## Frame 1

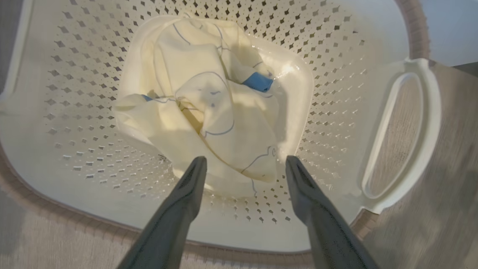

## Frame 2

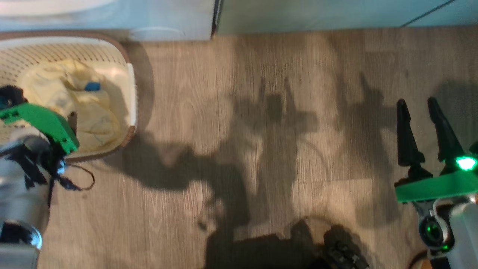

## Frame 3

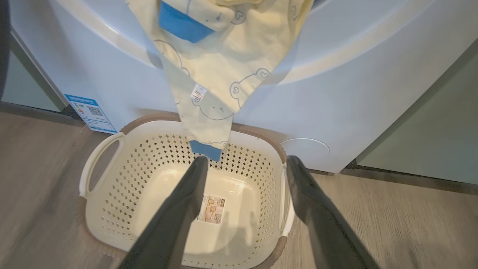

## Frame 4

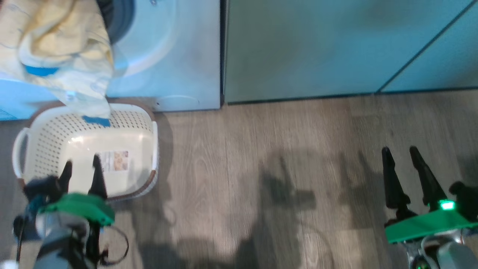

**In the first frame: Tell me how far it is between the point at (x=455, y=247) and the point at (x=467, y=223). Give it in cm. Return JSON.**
{"estimate_cm": 5.2}

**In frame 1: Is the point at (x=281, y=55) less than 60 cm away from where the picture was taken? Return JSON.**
{"estimate": true}

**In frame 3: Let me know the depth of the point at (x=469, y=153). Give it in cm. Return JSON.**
{"estimate_cm": 33.2}

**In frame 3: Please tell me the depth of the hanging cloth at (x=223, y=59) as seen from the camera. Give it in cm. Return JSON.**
{"estimate_cm": 25.3}

